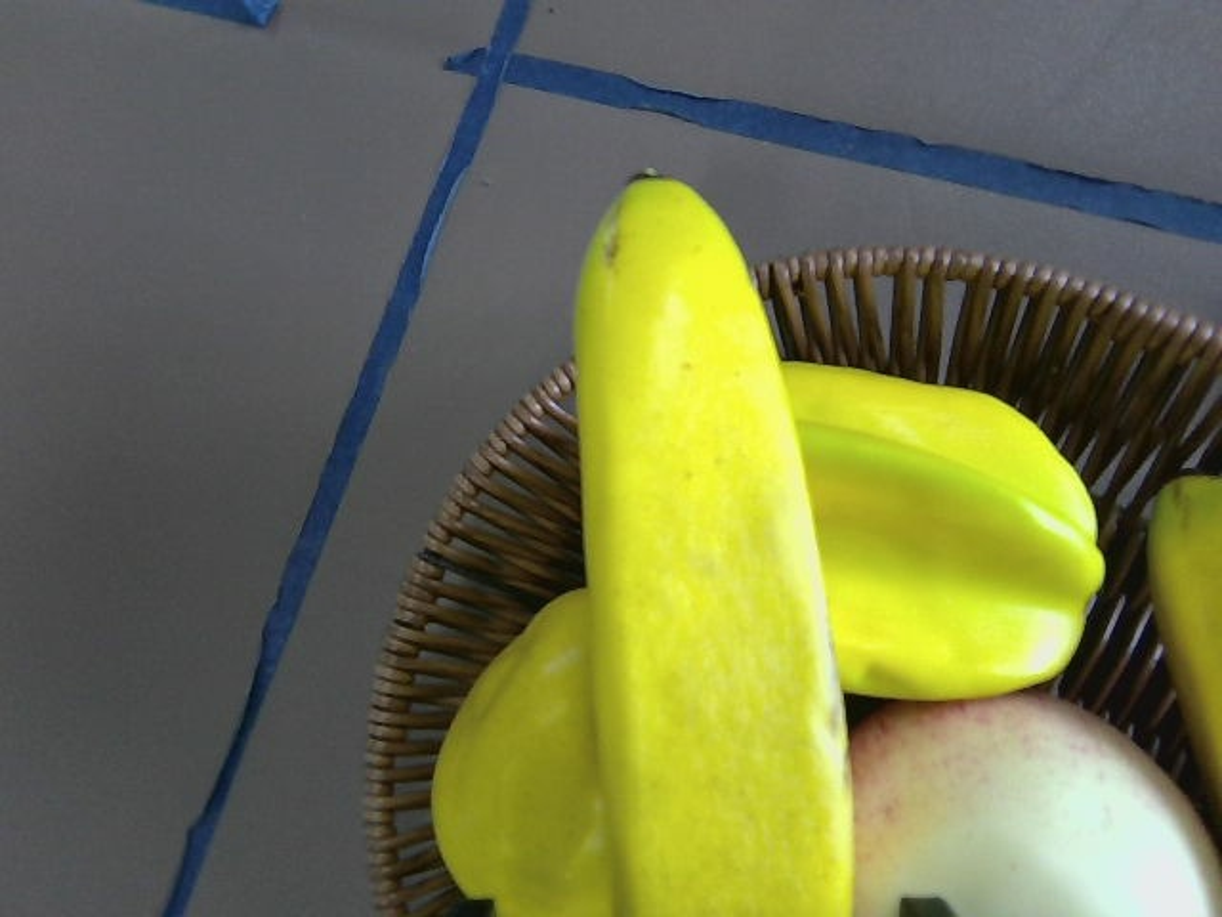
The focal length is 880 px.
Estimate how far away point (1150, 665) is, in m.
0.199
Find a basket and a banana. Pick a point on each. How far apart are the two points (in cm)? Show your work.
Basket: pixel (1117, 373), depth ≈ 18.5 cm
Banana: pixel (718, 702), depth ≈ 12.5 cm
Difference in the image plane ≈ 10.5 cm
Depth difference = 18.5 - 12.5 = 6.0 cm
Straight-line distance = √(difference in the image plane² + depth difference²) = √(10.5² + 6.0²) = 12.1 cm
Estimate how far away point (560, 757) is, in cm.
16.4
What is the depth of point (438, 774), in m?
0.186
